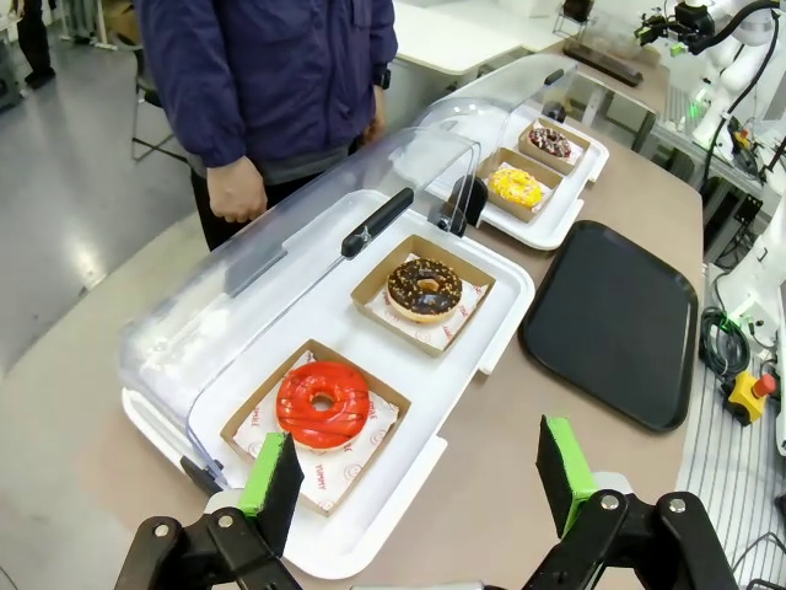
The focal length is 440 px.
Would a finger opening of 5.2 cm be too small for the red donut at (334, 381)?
Yes
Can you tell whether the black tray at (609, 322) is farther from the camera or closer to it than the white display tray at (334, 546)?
Farther
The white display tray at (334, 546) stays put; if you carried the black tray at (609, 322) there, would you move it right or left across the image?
Left
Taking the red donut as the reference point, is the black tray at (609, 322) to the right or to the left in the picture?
Right
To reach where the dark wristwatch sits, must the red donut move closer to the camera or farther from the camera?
Farther
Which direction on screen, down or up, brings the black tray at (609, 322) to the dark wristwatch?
Up
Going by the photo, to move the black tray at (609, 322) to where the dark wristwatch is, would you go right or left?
Left
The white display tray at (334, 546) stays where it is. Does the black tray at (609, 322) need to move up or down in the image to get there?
Down
